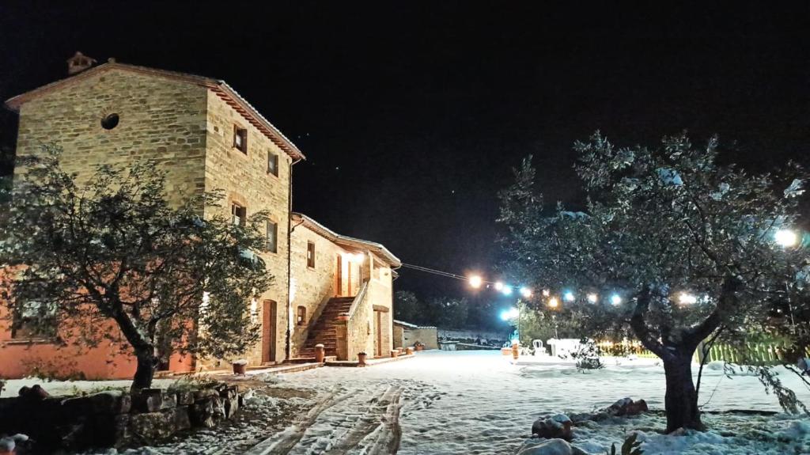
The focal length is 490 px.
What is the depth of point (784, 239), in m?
5.328
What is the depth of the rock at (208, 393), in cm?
679.3
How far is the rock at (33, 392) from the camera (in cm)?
569.1
